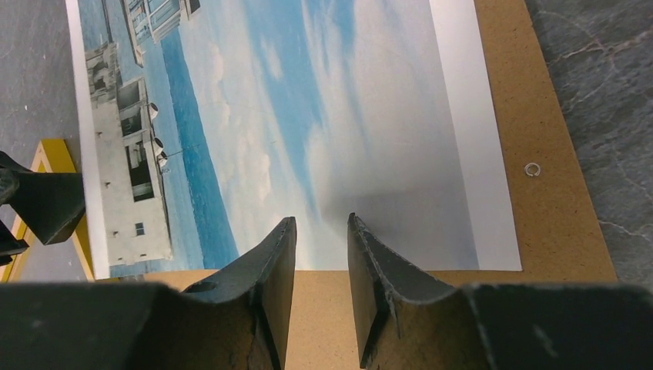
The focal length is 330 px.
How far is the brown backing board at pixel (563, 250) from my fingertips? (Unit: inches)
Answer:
That's about 3.6 inches.
